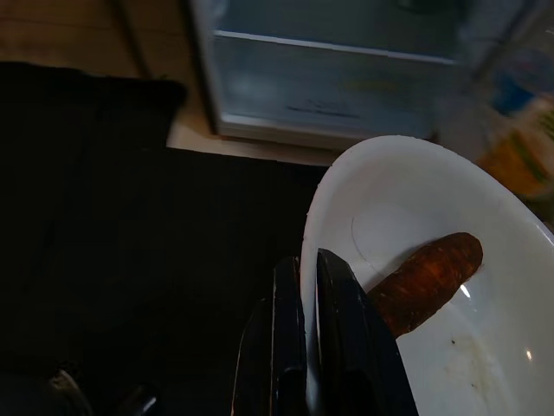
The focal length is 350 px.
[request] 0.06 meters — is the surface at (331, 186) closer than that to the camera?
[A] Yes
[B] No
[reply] [B] No
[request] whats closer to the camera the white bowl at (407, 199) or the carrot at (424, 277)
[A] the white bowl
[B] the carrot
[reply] [B] the carrot
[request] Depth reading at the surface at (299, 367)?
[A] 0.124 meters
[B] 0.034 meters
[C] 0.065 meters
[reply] [C] 0.065 meters
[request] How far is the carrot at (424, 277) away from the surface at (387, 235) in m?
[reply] 0.028 meters
